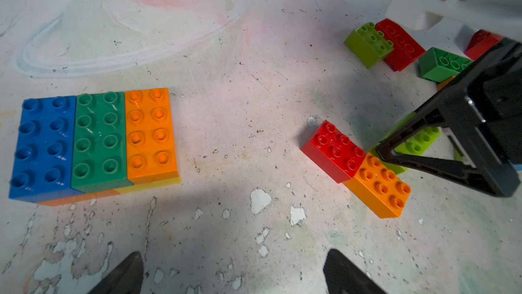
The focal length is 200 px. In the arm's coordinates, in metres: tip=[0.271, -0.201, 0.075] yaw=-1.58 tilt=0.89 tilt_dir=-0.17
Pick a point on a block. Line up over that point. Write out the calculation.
Block: pixel (329, 148)
Spot straight below the gripper: (218, 244)
Offset right in the picture: about 0.095 m
Offset up in the picture: about 0.072 m
Picture right, in the arm's axes = (cos(yaw), sin(yaw)) = (cos(-1.58), sin(-1.58)) = (-0.009, -1.000)
Picture up, in the arm's axes = (-sin(yaw), cos(yaw)) = (1.000, -0.009)
Move = offset right * picture right + offset up * picture up = 0.095 * (-0.009, -1.000) + 0.072 * (1.000, -0.009) = (0.071, -0.096) m
Target = tip + move = (0.271, -0.201) + (0.071, -0.096) = (0.342, -0.297) m
Distance to move = sqrt(0.071^2 + (-0.096)^2) = 0.119 m
Lined up before moving (within 0.02 m)? 0.119 >= 0.02, so no
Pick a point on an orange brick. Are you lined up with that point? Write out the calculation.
Orange brick: pixel (376, 185)
Spot straight below the gripper: (218, 244)
Offset right in the picture: about 0.135 m
Offset up in the picture: about 0.042 m
Picture right, in the arm's axes = (cos(yaw), sin(yaw)) = (cos(-1.58), sin(-1.58)) = (-0.009, -1.000)
Picture up, in the arm's axes = (-sin(yaw), cos(yaw)) = (1.000, -0.009)
Move = offset right * picture right + offset up * picture up = 0.135 * (-0.009, -1.000) + 0.042 * (1.000, -0.009) = (0.041, -0.135) m
Target = tip + move = (0.271, -0.201) + (0.041, -0.135) = (0.312, -0.336) m
Distance to move = sqrt(0.041^2 + (-0.135)^2) = 0.141 m
Lined up (within 0.02 m)? 0.141 >= 0.02, so no
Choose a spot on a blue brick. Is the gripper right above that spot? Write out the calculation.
Blue brick: pixel (40, 181)
Spot straight below the gripper: (218, 244)
Offset right in the picture: about -0.113 m
Offset up in the picture: about 0.035 m
Picture right, in the arm's axes = (cos(yaw), sin(yaw)) = (cos(-1.58), sin(-1.58)) = (-0.009, -1.000)
Picture up, in the arm's axes = (-sin(yaw), cos(yaw)) = (1.000, -0.009)
Move = offset right * picture right + offset up * picture up = -0.113 * (-0.009, -1.000) + 0.035 * (1.000, -0.009) = (0.036, 0.113) m
Target = tip + move = (0.271, -0.201) + (0.036, 0.113) = (0.307, -0.088) m
Distance to move = sqrt(0.036^2 + 0.113^2) = 0.119 m
Lined up (within 0.02 m)? 0.119 >= 0.02, so no
